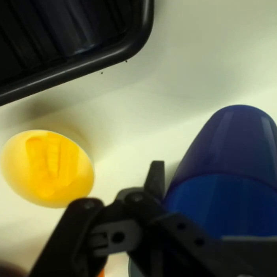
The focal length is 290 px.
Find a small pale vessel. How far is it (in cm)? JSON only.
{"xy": [12, 162], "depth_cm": 25.9}
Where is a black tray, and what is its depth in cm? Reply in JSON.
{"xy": [123, 51], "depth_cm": 21.0}
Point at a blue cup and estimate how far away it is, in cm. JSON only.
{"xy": [238, 150], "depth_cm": 14.6}
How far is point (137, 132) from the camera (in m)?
0.28
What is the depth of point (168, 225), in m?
0.09
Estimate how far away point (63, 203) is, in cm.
27.8
